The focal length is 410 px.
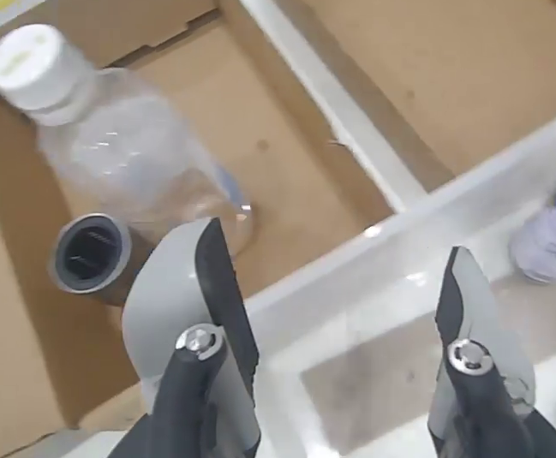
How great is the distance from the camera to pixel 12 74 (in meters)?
0.158

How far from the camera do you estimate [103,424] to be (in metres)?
0.229

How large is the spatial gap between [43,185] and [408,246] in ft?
0.974

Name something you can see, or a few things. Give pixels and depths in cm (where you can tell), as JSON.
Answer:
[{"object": "short dark cylinder", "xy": [87, 254], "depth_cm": 27.2}, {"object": "clear bin", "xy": [553, 132]}, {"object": "clear plastic bottle", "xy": [116, 151]}]

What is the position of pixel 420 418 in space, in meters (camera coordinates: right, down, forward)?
(0.089, 0.120, 0.244)

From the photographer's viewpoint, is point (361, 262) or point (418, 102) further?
point (418, 102)

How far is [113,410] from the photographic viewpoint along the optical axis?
0.229 meters

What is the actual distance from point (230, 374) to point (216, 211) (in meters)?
0.174

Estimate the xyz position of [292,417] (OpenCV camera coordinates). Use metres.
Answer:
(0.009, 0.123, 0.263)

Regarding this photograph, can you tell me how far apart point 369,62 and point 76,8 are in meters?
0.245

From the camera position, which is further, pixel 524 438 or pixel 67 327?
pixel 67 327

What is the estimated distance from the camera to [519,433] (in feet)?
0.228

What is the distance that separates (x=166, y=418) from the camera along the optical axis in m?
0.080

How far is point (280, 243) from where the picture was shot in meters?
0.308

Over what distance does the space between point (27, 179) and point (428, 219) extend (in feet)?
1.016

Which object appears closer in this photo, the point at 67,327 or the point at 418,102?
the point at 67,327

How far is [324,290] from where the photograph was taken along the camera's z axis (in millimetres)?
221

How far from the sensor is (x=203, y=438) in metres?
0.077
